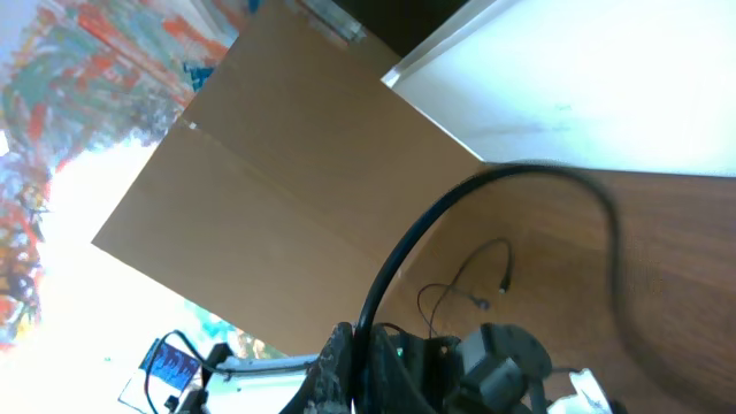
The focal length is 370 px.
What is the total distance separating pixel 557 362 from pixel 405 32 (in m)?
0.789

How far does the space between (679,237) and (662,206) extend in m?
0.063

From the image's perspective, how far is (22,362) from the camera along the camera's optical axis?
6.976 feet

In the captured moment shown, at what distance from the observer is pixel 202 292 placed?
3.289 feet

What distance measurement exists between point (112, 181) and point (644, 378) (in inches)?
99.53

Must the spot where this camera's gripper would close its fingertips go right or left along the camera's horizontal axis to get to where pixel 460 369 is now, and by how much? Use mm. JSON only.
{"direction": "right", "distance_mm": 90}

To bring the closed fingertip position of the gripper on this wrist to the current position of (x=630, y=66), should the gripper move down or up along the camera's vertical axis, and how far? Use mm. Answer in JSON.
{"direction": "up", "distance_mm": 200}

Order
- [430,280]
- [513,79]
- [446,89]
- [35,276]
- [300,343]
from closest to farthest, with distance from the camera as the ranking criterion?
[513,79]
[446,89]
[430,280]
[300,343]
[35,276]

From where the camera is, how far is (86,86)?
2111 mm

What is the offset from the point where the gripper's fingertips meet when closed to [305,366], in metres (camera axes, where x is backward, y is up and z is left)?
(-0.296, -0.134, 0.062)

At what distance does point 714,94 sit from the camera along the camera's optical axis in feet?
1.308

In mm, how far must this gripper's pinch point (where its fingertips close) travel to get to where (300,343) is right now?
1063

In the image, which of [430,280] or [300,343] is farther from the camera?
[300,343]

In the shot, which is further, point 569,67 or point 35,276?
point 35,276

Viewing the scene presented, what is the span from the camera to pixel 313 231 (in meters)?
1.039

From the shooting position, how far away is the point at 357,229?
1.063 meters

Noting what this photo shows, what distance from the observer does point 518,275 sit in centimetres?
69.9

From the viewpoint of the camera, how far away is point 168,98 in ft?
7.189

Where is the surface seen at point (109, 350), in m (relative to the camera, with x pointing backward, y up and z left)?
(-2.201, -0.862, 1.519)

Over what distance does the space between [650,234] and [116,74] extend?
8.422 ft

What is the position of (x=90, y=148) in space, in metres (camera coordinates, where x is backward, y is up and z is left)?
(-2.139, 0.328, 1.588)

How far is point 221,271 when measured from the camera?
1.005m

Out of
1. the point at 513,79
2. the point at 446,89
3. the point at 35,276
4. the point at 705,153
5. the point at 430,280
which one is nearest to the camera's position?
the point at 705,153

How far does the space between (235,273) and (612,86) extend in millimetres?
923

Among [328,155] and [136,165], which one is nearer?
[328,155]

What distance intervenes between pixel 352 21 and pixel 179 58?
1.588m

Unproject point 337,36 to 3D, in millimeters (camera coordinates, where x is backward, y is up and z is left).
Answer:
(-997, 454, 73)
